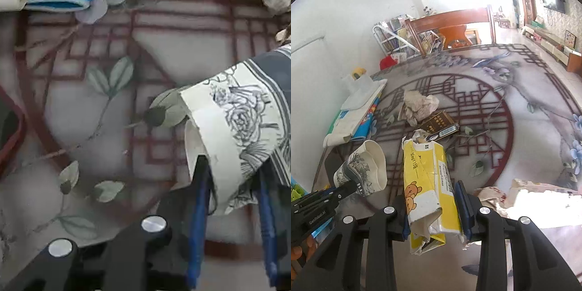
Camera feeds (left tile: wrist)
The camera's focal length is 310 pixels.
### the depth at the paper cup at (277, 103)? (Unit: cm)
about 9.7 centimeters

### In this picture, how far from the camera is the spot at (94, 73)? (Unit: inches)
about 9.0 inches

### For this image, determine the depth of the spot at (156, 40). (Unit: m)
about 0.237 meters

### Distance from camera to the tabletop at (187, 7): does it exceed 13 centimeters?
yes

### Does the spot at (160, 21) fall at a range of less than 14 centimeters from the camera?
no

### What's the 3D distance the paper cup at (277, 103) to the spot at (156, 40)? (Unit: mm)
about 160 millimeters

